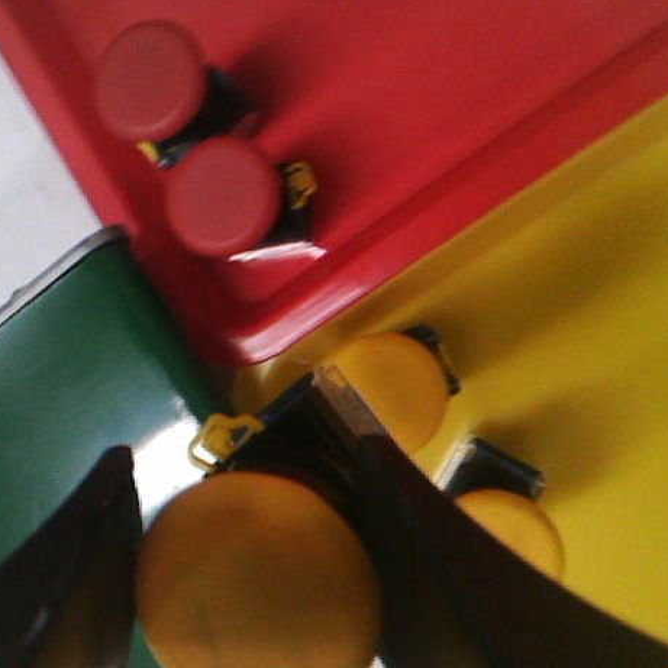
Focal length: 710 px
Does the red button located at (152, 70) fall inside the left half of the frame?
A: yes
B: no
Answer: A
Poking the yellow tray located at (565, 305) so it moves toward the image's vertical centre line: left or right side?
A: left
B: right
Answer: B
